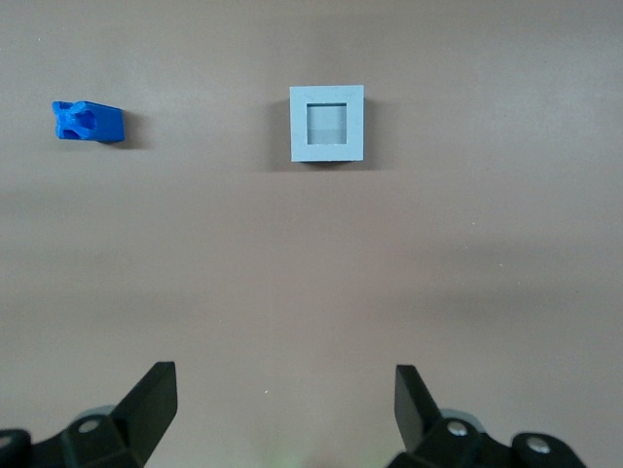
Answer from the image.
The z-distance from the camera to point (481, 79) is 52.2 centimeters.
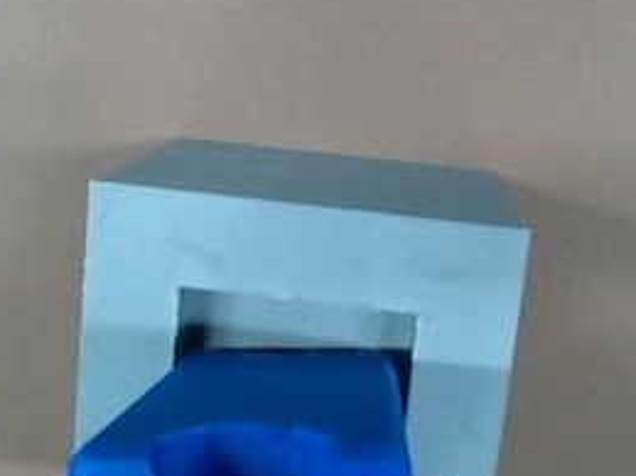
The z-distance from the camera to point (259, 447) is 14.3 centimeters.
